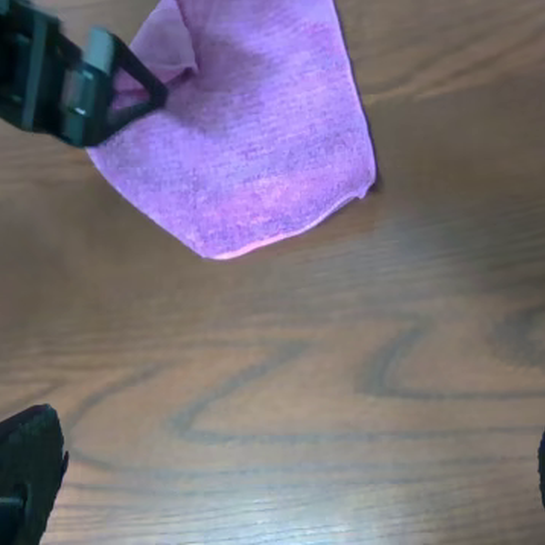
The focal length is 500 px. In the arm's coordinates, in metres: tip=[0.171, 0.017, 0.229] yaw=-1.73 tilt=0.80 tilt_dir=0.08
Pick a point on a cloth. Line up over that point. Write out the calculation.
Cloth: at (242, 163)
Where the gripper would land: (390, 448)
Gap right in the image ≈ -0.105 m
Gap up in the image ≈ 0.217 m
Image right, in the arm's axes = (cos(yaw), sin(yaw)) = (cos(-1.73), sin(-1.73)) = (-0.159, -0.987)
Image up, in the arm's axes = (-sin(yaw), cos(yaw)) = (0.987, -0.159)
Move = gap right × image right + gap up × image up = -0.105 × (-0.159, -0.987) + 0.217 × (0.987, -0.159) = (0.231, 0.069) m
New position = tip + move = (0.171, 0.017) + (0.231, 0.069) = (0.402, 0.086) m
Length of the move = √(0.231² + 0.069²) = 0.241 m
Lined up before the move (within 0.02 m)? 0.241 ≥ 0.02, so no
